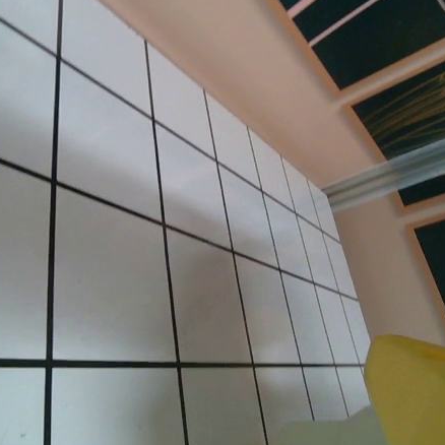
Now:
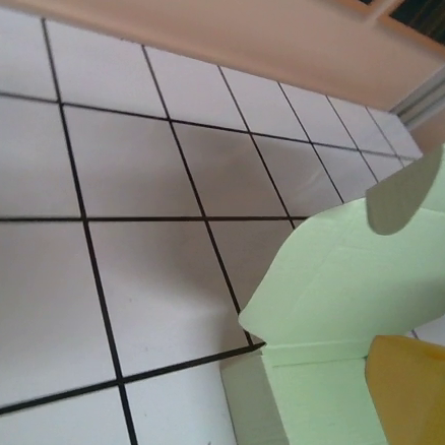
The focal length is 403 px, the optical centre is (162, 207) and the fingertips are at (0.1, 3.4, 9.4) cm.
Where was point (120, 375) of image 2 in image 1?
[50, 356]
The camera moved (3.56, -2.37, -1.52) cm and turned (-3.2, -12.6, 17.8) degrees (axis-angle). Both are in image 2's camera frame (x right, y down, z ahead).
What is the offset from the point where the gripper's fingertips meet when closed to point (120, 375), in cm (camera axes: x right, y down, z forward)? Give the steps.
In image 1: (50, 356)
Lens distortion: small
With the camera's turn undone = (50, 356) rotated by (3.2, 12.6, -17.8) degrees = (186, 340)
Parallax in x = 186 - 120 = 66 px
Pixels from centre = 186 - 162 = 24 px
Depth = (focal length * move right - pixels from centre * move ahead) / parallax = (403 * 3.56 - 24 * (-1.52)) / 66 = (1434.68 - (-36.48)) / 66 = 1471.16 / 66 = 22.3 cm
Right of the camera = (x - centre x) * depth / focal length = (120 - 162) * 22.3 / 403 = -2.3 cm
Down from the camera = (y - centre y) * depth / focal length = (375 - 207) * 22.3 / 403 = 9.3 cm
Offset = (right, down, depth) - fingertips = (-2.3, 9.3, 22.3) - (0.1, 3.4, 9.4) = (-2.4, 5.9, 12.9) cm
Between the fingers? no
